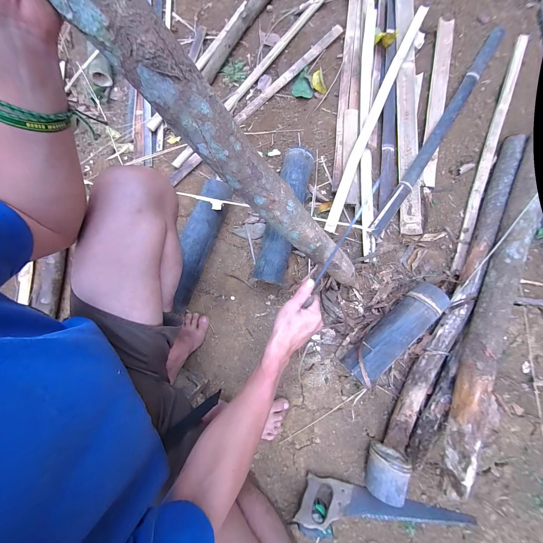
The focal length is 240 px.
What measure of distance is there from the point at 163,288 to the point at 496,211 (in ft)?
2.945

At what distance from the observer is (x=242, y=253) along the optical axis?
762 mm

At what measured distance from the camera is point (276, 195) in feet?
1.188

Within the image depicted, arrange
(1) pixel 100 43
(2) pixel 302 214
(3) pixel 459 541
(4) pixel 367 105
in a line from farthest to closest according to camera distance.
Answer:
1. (4) pixel 367 105
2. (3) pixel 459 541
3. (2) pixel 302 214
4. (1) pixel 100 43

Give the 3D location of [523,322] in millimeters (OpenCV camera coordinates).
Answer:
(694, 140, 655)

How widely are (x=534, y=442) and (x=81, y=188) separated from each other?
44.04 inches

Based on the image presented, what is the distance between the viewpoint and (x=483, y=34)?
0.862 meters

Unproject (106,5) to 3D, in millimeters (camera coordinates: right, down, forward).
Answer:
(-130, -210, 188)

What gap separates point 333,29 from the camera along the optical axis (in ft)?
2.846

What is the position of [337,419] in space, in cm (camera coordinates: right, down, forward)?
(17.8, 40.1, 64.3)

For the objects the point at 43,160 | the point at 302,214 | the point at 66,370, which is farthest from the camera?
the point at 302,214

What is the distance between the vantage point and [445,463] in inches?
20.40

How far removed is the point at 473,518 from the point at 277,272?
766 mm

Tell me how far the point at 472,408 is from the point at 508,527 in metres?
0.359

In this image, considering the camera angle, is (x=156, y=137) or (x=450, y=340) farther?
(x=156, y=137)

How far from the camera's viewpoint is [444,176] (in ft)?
2.527

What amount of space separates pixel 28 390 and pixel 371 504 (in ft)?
2.478

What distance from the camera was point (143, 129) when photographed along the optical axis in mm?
850

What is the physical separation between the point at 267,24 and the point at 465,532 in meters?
1.721

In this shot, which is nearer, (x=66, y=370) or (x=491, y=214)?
(x=66, y=370)

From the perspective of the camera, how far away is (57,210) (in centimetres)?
30.7

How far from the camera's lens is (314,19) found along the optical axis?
90.0cm

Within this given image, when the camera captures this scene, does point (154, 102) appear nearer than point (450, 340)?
Yes
